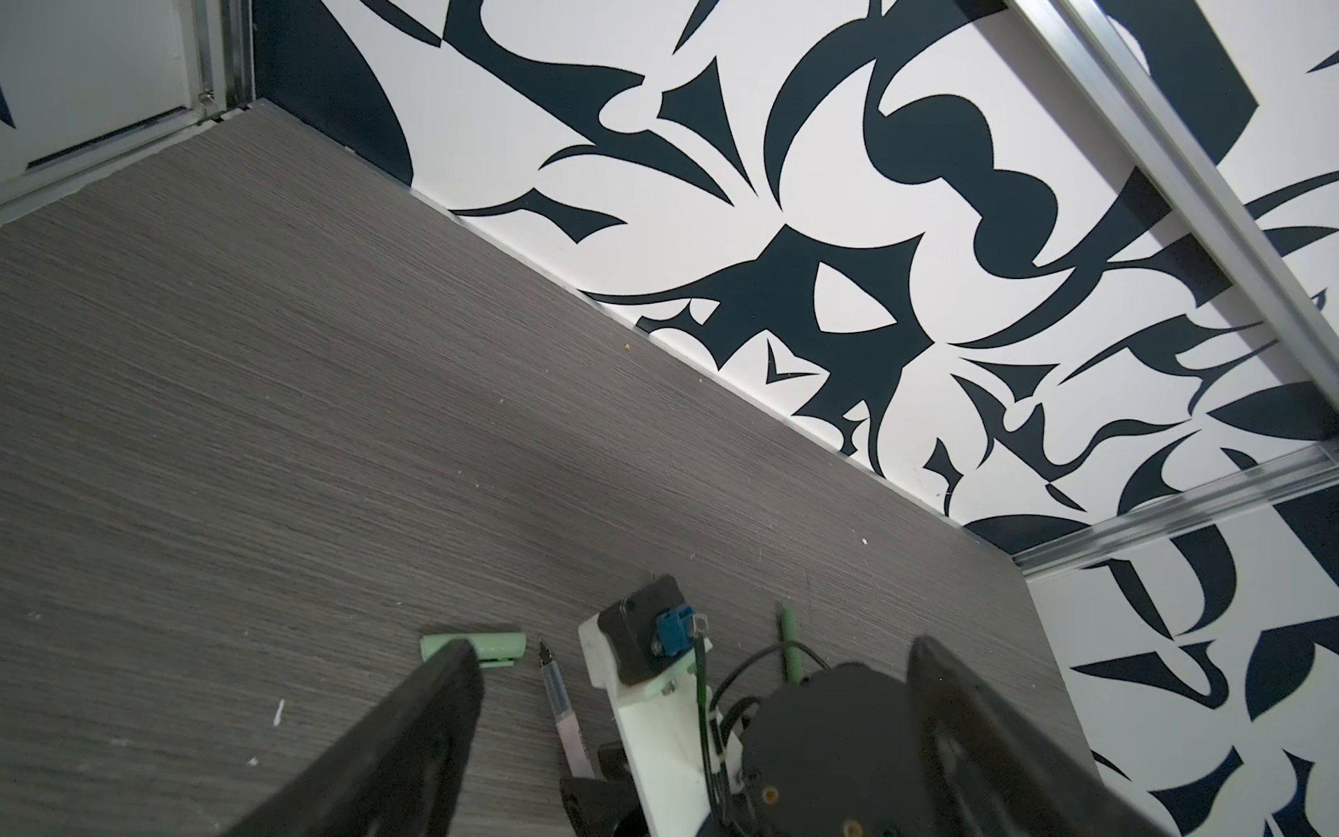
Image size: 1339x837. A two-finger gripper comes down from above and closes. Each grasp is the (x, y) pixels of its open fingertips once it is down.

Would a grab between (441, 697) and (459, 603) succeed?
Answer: No

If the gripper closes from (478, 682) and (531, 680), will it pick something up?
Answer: No

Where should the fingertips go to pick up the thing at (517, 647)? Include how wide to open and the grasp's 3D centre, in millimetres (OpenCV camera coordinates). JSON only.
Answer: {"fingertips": [[488, 620], [521, 682]], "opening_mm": 41, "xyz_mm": [-113, 146, 290]}

